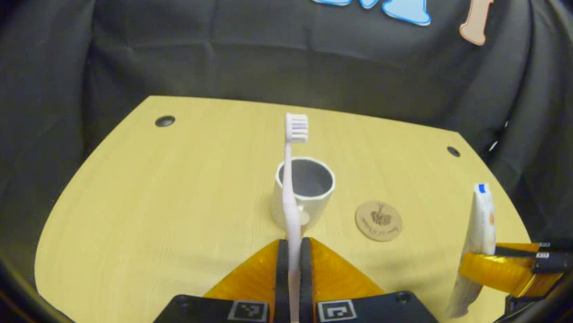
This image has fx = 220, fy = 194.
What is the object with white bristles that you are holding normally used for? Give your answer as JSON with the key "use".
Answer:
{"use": "brushing teeth"}
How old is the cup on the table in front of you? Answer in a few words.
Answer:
Can't tell from the photo.
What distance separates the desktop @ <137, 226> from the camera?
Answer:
around 10.6 inches
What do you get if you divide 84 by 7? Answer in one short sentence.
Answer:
84 divided by 7 is 12.
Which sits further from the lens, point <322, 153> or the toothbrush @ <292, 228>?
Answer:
point <322, 153>
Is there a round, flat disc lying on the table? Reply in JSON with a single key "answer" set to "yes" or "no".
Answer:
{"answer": "yes"}
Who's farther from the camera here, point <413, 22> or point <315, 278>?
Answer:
point <413, 22>
